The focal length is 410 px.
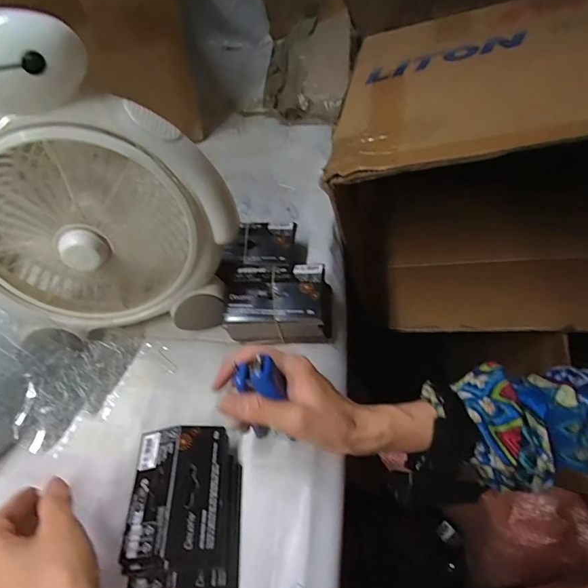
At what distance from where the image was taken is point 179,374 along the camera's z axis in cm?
41.4

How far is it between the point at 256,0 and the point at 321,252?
0.694m

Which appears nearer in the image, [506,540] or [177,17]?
[506,540]

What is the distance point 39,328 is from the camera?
15.67 inches

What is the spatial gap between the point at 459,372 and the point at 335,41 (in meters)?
0.680

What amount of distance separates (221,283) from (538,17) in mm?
588

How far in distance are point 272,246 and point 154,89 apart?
32.8 cm

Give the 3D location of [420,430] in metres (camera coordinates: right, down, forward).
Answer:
(0.103, 0.112, 0.332)

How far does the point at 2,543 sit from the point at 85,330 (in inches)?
8.22

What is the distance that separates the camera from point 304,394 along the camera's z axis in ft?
1.027

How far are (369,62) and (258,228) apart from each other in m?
0.528

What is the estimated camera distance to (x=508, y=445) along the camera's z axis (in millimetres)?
317

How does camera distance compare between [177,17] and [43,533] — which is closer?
[43,533]

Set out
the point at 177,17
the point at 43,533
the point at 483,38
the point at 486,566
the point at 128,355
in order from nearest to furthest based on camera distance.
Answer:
the point at 43,533 < the point at 128,355 < the point at 486,566 < the point at 177,17 < the point at 483,38

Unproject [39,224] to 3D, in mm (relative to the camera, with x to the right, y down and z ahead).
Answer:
(-260, -71, 410)

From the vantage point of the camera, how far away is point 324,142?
67.4cm

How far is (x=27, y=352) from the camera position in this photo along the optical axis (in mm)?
380

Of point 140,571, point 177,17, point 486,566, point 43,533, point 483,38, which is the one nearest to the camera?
point 43,533

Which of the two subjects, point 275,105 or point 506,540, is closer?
point 506,540

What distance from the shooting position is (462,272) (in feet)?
2.422

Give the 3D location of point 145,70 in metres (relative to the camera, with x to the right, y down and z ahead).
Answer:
(-0.212, -0.317, 0.581)

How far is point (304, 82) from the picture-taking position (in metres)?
0.831

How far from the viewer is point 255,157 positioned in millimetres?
671
